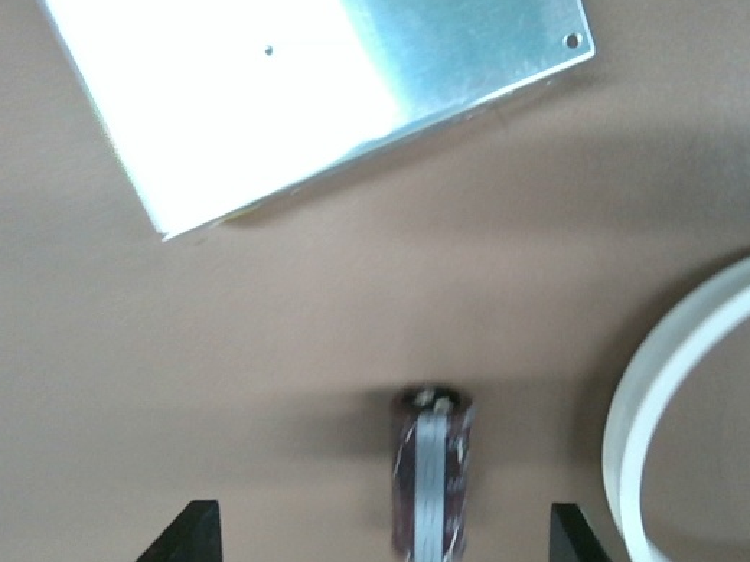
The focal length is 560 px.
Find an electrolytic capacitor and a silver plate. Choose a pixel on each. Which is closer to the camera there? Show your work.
Electrolytic capacitor: pixel (430, 476), depth ≈ 19.0 cm
Silver plate: pixel (313, 72), depth ≈ 14.8 cm
Compare the depths: 14.8 < 19.0
Answer: silver plate
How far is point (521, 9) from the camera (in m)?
0.14
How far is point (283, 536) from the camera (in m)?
0.23
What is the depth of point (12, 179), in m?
0.20
